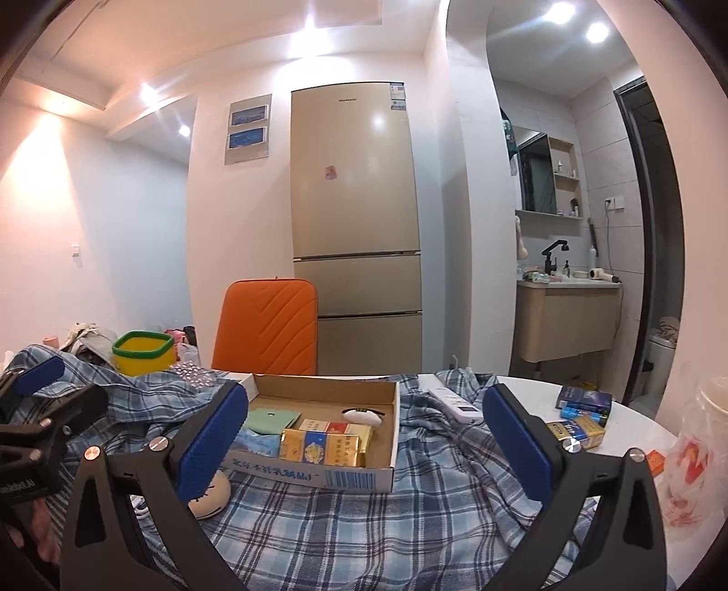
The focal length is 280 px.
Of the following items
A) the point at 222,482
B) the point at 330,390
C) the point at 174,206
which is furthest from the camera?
the point at 174,206

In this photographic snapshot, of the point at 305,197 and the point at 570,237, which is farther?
the point at 570,237

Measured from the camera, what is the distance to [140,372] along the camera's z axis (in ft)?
1.289

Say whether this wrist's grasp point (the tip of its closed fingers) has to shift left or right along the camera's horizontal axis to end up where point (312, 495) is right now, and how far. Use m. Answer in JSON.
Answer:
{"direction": "left", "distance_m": 0.052}

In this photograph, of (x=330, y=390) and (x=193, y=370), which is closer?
(x=330, y=390)

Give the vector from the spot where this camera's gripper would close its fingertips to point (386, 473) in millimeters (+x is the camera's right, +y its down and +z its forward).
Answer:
(21, 121, 96)

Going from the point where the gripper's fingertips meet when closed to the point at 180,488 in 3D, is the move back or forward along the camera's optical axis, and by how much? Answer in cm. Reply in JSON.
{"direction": "back", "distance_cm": 7.7}

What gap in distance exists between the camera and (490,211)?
3.768 feet

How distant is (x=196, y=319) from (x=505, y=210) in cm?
202.1

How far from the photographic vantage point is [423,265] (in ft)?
5.431

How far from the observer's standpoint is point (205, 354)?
1789mm

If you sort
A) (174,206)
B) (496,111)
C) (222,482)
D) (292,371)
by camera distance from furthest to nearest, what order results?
(174,206), (496,111), (292,371), (222,482)

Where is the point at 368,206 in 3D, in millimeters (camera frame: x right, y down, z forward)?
(25, -395, 1088)

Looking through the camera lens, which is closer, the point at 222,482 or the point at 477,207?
the point at 222,482

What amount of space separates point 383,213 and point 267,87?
1.418 metres

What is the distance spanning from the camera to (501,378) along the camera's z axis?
471mm

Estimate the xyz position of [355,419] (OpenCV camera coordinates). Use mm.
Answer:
(-9, 146, 331)

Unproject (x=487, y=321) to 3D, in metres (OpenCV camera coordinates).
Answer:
(0.594, 0.082, 1.233)

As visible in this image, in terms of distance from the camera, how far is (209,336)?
1.759 metres

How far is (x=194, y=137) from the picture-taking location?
1.504 meters

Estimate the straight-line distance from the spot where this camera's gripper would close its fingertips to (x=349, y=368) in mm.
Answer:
1100

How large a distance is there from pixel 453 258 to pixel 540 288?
510 mm

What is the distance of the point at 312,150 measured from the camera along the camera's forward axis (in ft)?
3.445

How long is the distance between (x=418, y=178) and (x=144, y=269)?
2.909 metres

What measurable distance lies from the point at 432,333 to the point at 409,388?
1.311 m

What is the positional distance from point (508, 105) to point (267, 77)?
172.9cm

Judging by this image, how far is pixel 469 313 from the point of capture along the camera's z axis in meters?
1.256
